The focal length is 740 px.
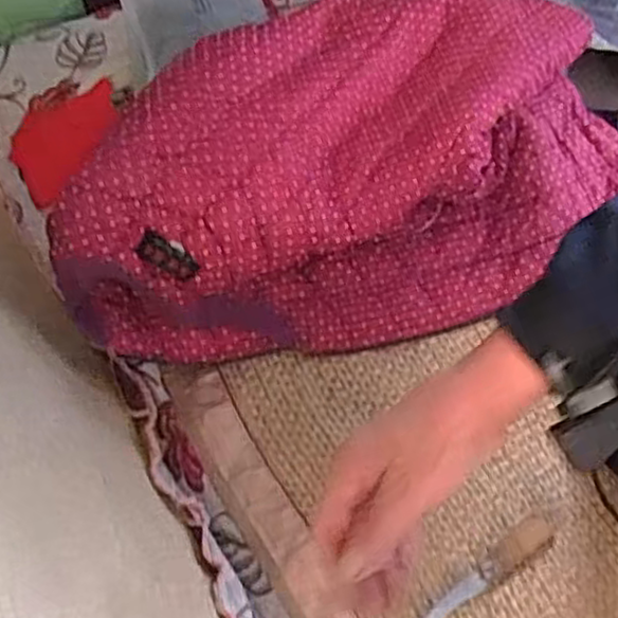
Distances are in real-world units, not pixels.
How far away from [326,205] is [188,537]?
307 millimetres

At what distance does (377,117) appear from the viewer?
722 mm

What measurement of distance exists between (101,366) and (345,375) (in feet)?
0.780

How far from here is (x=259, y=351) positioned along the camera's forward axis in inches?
28.97

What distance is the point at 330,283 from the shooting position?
0.739 m

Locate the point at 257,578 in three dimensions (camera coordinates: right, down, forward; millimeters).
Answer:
(-41, 229, 675)

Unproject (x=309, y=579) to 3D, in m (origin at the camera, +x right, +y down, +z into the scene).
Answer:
(0.003, 0.223, 0.649)

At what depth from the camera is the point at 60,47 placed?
2.899 ft

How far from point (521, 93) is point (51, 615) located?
610 millimetres

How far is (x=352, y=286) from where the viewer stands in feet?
2.428

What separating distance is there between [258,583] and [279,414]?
14.3cm

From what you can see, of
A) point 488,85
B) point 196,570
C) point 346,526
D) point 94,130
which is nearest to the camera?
point 346,526

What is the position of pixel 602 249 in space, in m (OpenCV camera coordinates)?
(0.163, -0.033, 0.396)

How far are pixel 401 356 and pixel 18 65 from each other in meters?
0.561

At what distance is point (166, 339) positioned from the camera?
2.374 feet

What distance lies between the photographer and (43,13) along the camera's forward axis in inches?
37.77

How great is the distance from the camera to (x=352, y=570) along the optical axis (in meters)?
0.419

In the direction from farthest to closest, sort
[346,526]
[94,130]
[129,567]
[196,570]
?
[94,130], [196,570], [129,567], [346,526]

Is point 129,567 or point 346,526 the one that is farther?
point 129,567

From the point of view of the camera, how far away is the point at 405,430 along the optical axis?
1.367 feet

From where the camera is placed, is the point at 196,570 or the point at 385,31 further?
the point at 385,31

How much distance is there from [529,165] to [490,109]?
77 mm

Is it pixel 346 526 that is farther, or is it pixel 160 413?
pixel 160 413
